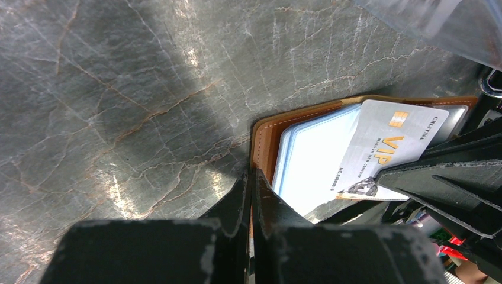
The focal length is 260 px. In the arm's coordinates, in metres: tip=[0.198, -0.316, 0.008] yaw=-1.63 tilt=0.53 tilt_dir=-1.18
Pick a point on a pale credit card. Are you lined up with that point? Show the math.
Pale credit card: pixel (398, 126)
Where the gripper would land: (249, 171)
Gap right in the picture: about 0.097 m
Gap up in the picture: about 0.014 m
Picture right, in the arm's axes = (cos(yaw), sin(yaw)) = (cos(-1.63), sin(-1.63)) = (-0.059, -0.998)
Picture up, in the arm's axes = (-sin(yaw), cos(yaw)) = (0.998, -0.059)
Move = gap right * picture right + gap up * picture up = 0.097 * (-0.059, -0.998) + 0.014 * (0.998, -0.059) = (0.008, -0.098) m
Goal = tip + move = (0.198, -0.316) + (0.008, -0.098) = (0.206, -0.414) m
Distance to move = sqrt(0.008^2 + (-0.098)^2) = 0.098 m
Lined up (within 0.02 m)? 0.098 >= 0.02, so no
